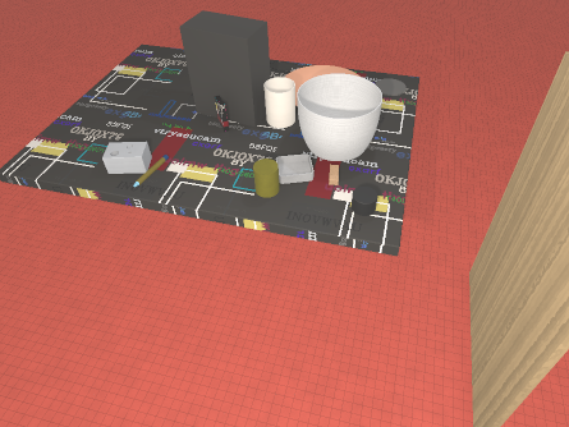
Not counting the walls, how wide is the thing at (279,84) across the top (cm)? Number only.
7.0

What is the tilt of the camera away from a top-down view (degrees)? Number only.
43

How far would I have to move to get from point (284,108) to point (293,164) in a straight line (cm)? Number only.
15.5

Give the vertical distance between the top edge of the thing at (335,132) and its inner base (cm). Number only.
12.7

